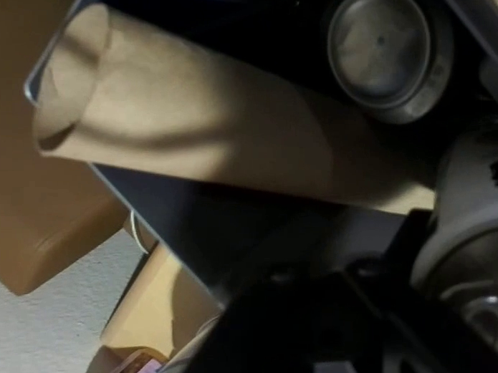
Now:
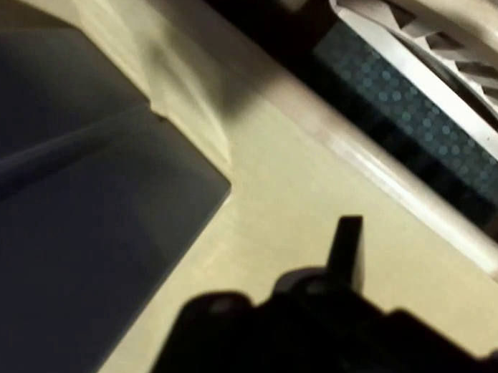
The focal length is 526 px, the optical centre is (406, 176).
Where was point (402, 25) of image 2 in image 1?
out of view
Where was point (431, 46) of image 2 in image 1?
out of view
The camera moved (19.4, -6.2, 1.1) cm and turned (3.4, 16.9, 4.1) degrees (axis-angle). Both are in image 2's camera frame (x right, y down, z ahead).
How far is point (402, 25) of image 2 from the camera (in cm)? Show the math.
In image 1: out of view, so can't triangulate
Depth ≈ 66.3 cm
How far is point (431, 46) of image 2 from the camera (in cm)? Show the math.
In image 1: out of view, so can't triangulate
Depth ≈ 66.5 cm
